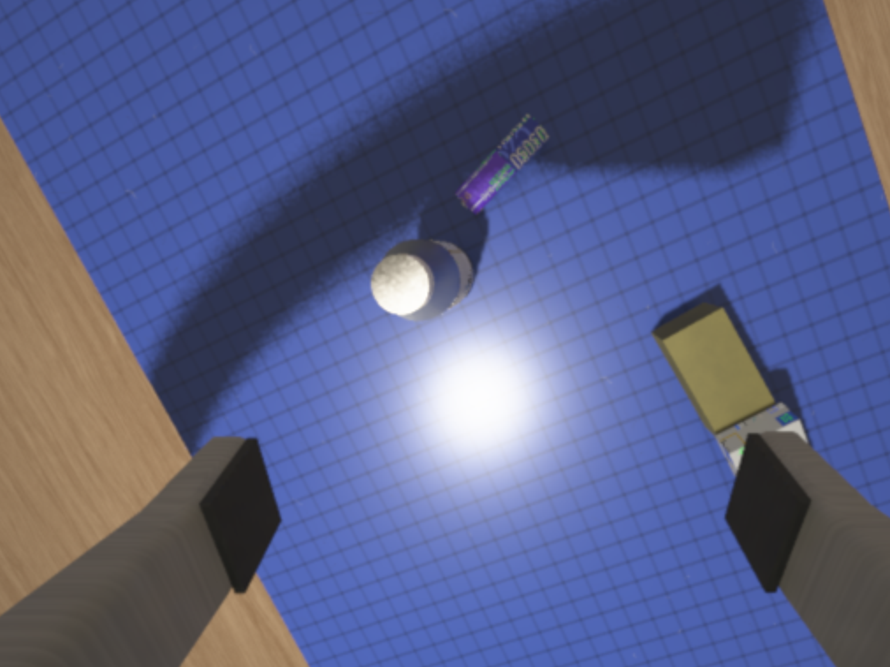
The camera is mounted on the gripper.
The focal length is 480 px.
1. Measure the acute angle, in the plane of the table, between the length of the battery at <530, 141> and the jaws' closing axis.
Around 44 deg.
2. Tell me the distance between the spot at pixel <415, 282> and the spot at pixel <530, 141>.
Around 14cm.
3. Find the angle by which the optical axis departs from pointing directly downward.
Around 14 deg.
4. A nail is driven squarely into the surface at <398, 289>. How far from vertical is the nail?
Around 0 deg.
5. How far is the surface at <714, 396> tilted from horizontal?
Around 0 deg.
